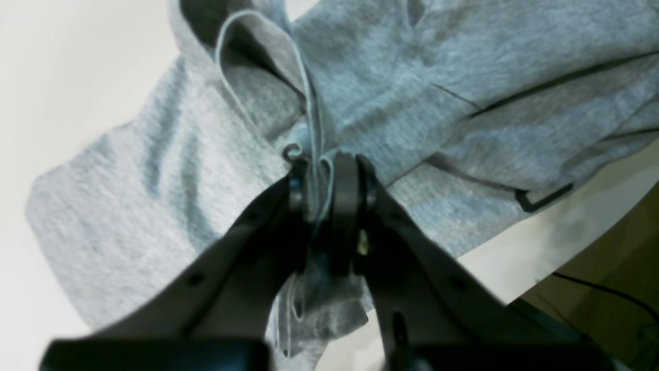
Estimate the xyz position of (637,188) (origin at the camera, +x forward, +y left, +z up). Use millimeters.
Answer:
(187, -206, 0)

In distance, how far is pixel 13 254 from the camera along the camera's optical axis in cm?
16.9

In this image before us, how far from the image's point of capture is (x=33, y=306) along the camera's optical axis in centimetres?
17.3

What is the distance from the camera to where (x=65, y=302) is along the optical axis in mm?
173

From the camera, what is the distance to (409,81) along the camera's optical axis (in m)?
0.147

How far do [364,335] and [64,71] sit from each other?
0.802 ft

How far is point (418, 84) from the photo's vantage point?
146mm

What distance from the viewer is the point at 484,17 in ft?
0.469

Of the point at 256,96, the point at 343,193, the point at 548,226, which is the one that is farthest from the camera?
the point at 548,226

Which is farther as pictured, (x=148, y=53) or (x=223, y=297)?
(x=148, y=53)

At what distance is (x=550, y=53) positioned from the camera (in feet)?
0.452

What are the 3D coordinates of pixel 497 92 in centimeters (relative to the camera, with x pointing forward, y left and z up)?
(14.2, -8.3, 4.9)

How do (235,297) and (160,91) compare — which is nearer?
(235,297)

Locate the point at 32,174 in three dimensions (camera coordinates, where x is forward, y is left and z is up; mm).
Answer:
(165, 182, 8)

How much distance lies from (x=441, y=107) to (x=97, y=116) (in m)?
0.196

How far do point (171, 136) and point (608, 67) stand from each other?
0.239m

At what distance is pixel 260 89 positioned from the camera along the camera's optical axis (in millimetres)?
134

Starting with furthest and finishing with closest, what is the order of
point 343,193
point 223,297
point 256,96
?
point 256,96, point 343,193, point 223,297

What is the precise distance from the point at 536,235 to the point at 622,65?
10.8cm

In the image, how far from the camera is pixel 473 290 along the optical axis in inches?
2.39

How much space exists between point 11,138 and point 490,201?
286mm

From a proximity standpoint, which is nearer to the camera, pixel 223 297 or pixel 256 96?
pixel 223 297

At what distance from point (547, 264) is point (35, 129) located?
13.21 inches
